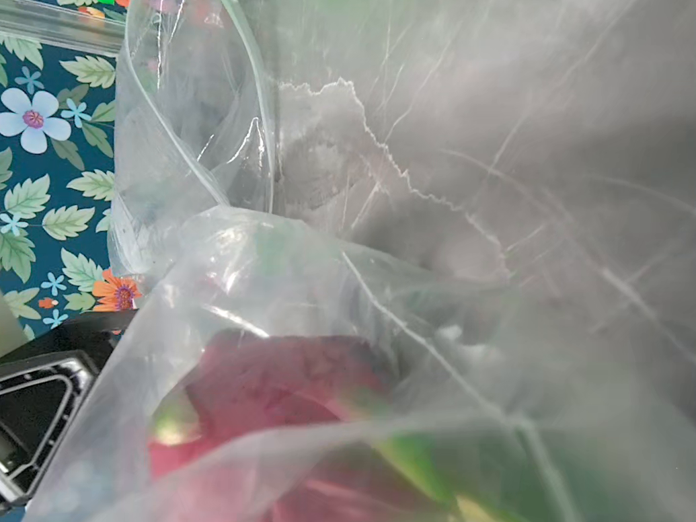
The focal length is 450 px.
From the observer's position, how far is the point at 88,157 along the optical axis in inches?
28.93

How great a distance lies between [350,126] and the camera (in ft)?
0.711

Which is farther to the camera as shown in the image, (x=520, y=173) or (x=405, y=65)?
(x=405, y=65)

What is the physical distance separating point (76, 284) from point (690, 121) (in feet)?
2.606

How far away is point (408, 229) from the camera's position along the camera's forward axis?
17.8 centimetres

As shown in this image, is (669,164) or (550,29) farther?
(550,29)

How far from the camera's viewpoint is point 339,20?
0.226 meters

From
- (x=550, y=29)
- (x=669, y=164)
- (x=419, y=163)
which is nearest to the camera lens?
(x=669, y=164)

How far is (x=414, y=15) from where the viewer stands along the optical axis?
0.174 m

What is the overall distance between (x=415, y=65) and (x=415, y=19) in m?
0.015

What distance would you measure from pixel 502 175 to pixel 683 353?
0.066 m

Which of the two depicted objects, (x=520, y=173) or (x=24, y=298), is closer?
(x=520, y=173)

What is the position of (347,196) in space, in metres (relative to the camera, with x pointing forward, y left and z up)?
(0.221, -0.001, 0.028)

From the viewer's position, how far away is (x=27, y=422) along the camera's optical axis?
0.717ft

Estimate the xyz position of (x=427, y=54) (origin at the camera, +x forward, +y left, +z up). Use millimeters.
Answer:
(168, -29, 69)

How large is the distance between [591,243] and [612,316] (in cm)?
1.8

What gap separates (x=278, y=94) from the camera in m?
0.293

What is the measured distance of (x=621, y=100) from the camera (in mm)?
106

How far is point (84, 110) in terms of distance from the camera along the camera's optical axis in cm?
73.6

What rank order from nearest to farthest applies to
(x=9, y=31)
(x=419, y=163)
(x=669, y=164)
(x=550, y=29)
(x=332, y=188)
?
1. (x=669, y=164)
2. (x=550, y=29)
3. (x=419, y=163)
4. (x=332, y=188)
5. (x=9, y=31)

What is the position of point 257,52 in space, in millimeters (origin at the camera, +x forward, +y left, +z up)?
(319, 59, 129)

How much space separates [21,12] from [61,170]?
0.198 metres
